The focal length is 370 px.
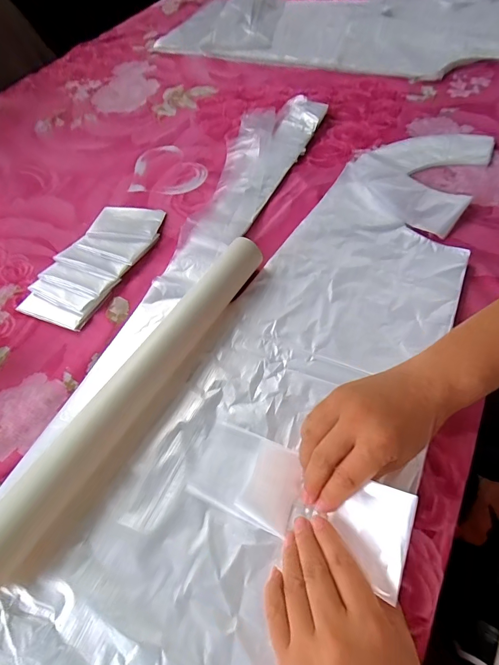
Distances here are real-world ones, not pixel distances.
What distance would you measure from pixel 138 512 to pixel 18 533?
0.084 m

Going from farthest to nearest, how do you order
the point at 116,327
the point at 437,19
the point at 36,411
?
the point at 437,19 > the point at 116,327 > the point at 36,411

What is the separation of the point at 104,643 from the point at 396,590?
192 millimetres

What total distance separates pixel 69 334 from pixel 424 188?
1.485 ft

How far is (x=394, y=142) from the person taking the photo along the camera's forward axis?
1.742 feet

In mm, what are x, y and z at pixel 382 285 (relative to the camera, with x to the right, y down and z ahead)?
(142, -50, 396)

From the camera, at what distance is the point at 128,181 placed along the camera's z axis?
531mm

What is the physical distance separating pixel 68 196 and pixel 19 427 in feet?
1.105

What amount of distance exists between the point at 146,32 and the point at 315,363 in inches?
34.44

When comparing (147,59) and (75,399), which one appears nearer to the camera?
(75,399)

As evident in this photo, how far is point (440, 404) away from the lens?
10.49 inches

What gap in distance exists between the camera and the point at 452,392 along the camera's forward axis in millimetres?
268

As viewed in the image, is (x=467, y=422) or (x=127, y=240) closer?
(x=467, y=422)

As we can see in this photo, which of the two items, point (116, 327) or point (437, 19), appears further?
point (437, 19)

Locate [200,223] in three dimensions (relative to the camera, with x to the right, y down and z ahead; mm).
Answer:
(-57, -129, 436)

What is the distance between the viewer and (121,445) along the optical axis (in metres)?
0.318

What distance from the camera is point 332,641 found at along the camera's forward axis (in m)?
0.192

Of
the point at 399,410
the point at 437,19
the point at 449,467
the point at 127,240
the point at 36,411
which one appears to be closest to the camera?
the point at 399,410

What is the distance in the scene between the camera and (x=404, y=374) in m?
0.283

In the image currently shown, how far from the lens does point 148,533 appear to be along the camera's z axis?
0.279 metres

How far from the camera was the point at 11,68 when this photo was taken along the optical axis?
3.072ft

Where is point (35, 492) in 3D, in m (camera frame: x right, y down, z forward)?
(-0.165, 0.124, 0.285)

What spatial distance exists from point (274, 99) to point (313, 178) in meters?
0.225
